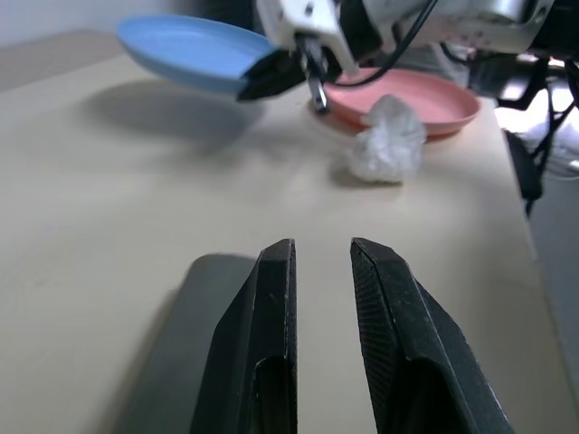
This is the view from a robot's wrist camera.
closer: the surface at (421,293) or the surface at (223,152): the surface at (421,293)
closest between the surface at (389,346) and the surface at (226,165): the surface at (389,346)
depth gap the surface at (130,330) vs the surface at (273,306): 11.5 centimetres
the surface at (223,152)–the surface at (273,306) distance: 28.8 centimetres
